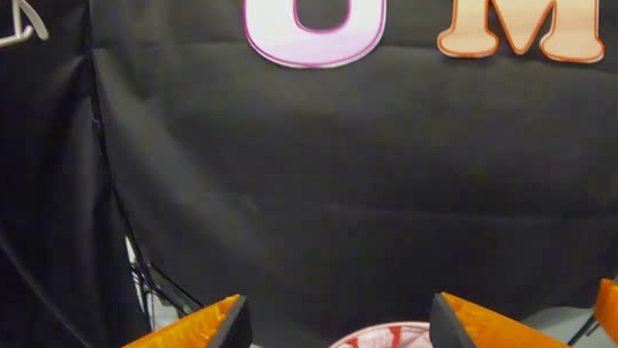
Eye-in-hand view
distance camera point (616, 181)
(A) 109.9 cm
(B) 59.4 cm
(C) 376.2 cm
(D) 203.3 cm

B

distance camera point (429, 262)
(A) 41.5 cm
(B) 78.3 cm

B

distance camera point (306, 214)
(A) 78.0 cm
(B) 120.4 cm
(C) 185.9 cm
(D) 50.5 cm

A

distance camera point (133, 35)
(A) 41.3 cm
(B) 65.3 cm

B

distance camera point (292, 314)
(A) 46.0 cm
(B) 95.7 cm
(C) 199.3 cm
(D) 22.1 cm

B

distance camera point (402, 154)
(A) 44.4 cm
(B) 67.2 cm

B

